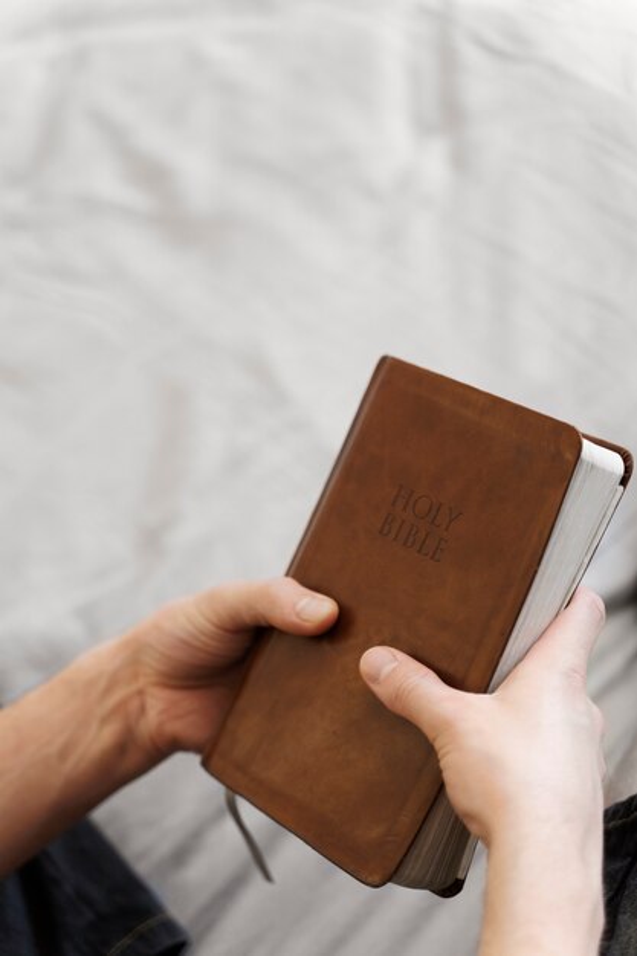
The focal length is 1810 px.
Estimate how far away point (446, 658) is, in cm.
74.5
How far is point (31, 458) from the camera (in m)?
1.035
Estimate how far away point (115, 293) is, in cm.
108.7
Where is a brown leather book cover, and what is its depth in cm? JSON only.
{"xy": [396, 585], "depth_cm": 76.0}
